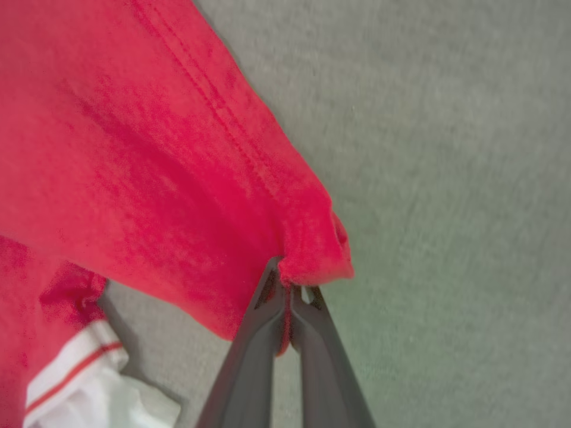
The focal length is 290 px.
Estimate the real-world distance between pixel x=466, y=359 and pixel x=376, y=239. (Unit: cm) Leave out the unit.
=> 7.3
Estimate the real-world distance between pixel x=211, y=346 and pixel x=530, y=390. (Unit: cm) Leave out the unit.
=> 15.6
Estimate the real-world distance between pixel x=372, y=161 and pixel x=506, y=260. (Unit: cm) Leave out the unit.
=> 7.5
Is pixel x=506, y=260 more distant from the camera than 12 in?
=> no
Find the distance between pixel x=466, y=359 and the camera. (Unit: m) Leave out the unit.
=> 0.137
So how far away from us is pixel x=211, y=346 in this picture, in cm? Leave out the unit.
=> 14.4
